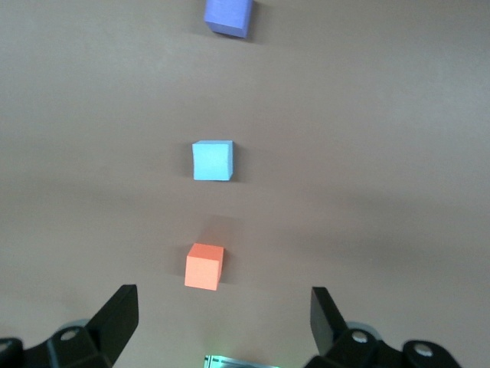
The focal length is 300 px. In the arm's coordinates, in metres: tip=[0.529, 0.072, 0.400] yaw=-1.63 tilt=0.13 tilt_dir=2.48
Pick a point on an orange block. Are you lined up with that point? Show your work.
Orange block: pixel (204, 258)
Going straight down, the gripper lands at: (254, 169)
Error right in the picture ≈ -0.091 m
Error up in the picture ≈ -0.158 m
Picture right, in the arm's axes = (cos(yaw), sin(yaw)) = (cos(-1.63), sin(-1.63)) = (-0.059, -0.998)
Picture up, in the arm's axes = (-sin(yaw), cos(yaw)) = (0.998, -0.059)
Move = error right × picture right + error up × picture up = -0.091 × (-0.059, -0.998) + (-0.158) × (0.998, -0.059) = (-0.152, 0.100) m
Target = tip + move = (0.529, 0.072) + (-0.152, 0.100) = (0.377, 0.172) m
Length of the move = √((-0.152)² + 0.100²) = 0.182 m
Lined up (within 0.02 m)? 0.182 ≥ 0.02, so no
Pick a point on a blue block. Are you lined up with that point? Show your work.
Blue block: pixel (227, 17)
Going straight down, the gripper lands at: (254, 169)
Error right in the picture ≈ -0.037 m
Error up in the picture ≈ 0.242 m
Picture right, in the arm's axes = (cos(yaw), sin(yaw)) = (cos(-1.63), sin(-1.63)) = (-0.059, -0.998)
Picture up, in the arm's axes = (-sin(yaw), cos(yaw)) = (0.998, -0.059)
Move = error right × picture right + error up × picture up = -0.037 × (-0.059, -0.998) + 0.242 × (0.998, -0.059) = (0.244, 0.023) m
Target = tip + move = (0.529, 0.072) + (0.244, 0.023) = (0.773, 0.095) m
Length of the move = √(0.244² + 0.023²) = 0.245 m
Lined up (within 0.02 m)? 0.245 ≥ 0.02, so no
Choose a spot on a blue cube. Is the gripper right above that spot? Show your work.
Blue cube: pixel (213, 155)
Going straight down, the gripper lands at: (254, 169)
Error right in the picture ≈ -0.064 m
Error up in the picture ≈ 0.035 m
Picture right, in the arm's axes = (cos(yaw), sin(yaw)) = (cos(-1.63), sin(-1.63)) = (-0.059, -0.998)
Picture up, in the arm's axes = (-sin(yaw), cos(yaw)) = (0.998, -0.059)
Move = error right × picture right + error up × picture up = -0.064 × (-0.059, -0.998) + 0.035 × (0.998, -0.059) = (0.039, 0.062) m
Target = tip + move = (0.529, 0.072) + (0.039, 0.062) = (0.568, 0.134) m
Length of the move = √(0.039² + 0.062²) = 0.073 m
Lined up (within 0.02 m)? 0.073 ≥ 0.02, so no
